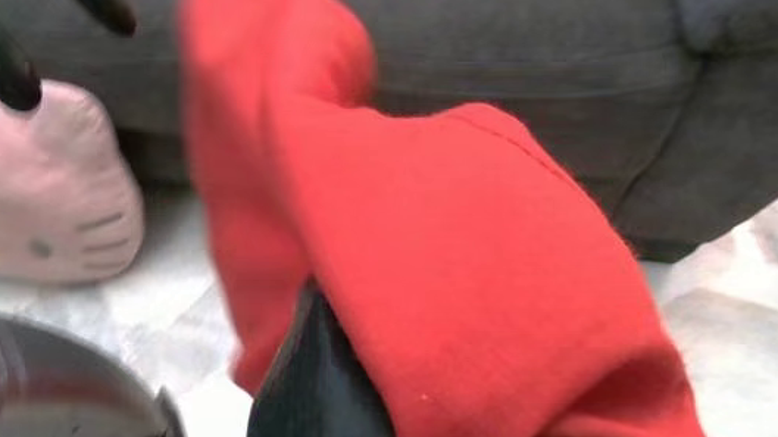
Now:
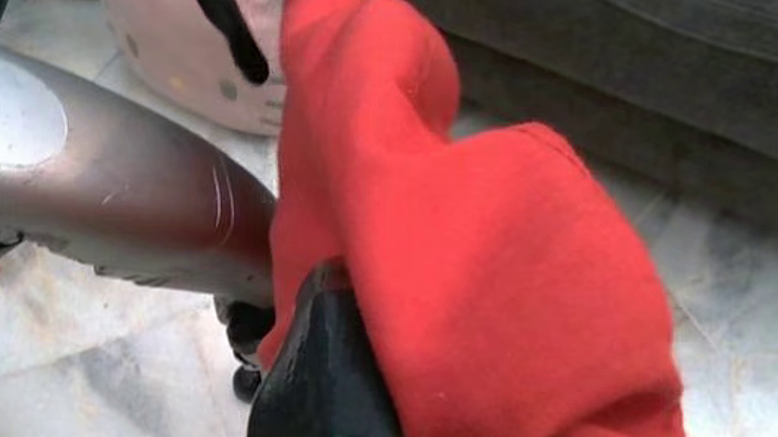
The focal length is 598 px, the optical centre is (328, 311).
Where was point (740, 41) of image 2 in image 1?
[470, 91]
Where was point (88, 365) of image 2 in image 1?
out of view
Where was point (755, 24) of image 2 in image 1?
[474, 75]
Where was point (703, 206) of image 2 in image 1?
hidden
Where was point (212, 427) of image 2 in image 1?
out of view
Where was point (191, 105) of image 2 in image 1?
[10, 272]
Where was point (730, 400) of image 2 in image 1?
hidden
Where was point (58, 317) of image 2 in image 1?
out of view
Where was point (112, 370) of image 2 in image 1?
out of view
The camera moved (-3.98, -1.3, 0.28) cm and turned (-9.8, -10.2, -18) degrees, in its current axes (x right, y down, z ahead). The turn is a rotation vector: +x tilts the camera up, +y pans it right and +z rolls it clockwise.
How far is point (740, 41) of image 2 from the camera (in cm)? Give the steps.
Same point in image 1: (470, 91)
Lens distortion: small
Corrected for the turn = (470, 91) rotated by (9.8, 10.2, 18) degrees = (694, 29)
Disparity in x = 694 − 740 = -46 px
Pixels from centre = 694 − 328 = 366 px
Depth = (focal length × move right − pixels from centre × move ahead) / disparity = (598 × (-3.98) − 366 × 0.28) / (-46) = (-2380.04 − 102.48) / (-46) = -2482.52 / (-46) = 54.0 cm
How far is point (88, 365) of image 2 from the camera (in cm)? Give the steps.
Same point in image 1: out of view, so can't triangulate
Depth ≈ 86.0 cm
